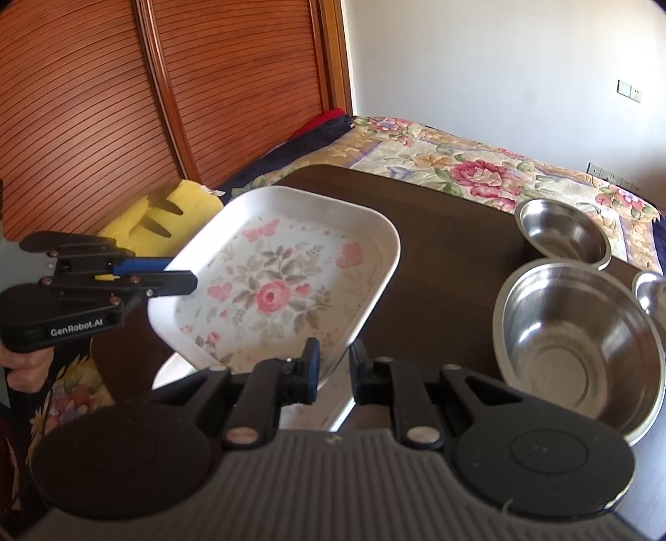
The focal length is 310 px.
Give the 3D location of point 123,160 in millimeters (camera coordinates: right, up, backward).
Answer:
(-597, 317, -660)

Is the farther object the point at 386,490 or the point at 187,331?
the point at 187,331

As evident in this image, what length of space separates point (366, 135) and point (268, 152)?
0.42 metres

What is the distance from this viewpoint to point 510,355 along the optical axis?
21.8 centimetres

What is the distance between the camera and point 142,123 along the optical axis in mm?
658

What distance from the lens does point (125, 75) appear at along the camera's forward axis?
0.54 m

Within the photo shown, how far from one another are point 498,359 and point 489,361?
0.07 meters

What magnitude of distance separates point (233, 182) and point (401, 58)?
5.209ft

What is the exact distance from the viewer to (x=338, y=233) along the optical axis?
0.622 feet

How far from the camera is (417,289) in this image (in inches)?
11.52

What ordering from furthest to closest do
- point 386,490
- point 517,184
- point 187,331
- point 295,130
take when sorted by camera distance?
point 295,130, point 517,184, point 187,331, point 386,490

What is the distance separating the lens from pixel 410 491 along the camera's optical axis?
0.04 metres

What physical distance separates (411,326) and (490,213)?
0.708ft

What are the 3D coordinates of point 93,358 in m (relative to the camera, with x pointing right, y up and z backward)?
(-0.284, -0.099, -0.262)

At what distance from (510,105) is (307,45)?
4.271 ft

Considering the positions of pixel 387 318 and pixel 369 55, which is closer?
pixel 387 318

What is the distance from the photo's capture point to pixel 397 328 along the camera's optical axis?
0.26 m

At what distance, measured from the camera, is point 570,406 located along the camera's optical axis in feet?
0.59

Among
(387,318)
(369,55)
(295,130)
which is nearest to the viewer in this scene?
(387,318)

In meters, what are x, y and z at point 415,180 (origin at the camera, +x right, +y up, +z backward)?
(0.254, 0.301, -0.939)

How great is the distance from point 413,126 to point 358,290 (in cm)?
133.7

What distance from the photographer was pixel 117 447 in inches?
1.71

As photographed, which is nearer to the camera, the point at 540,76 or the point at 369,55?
the point at 540,76
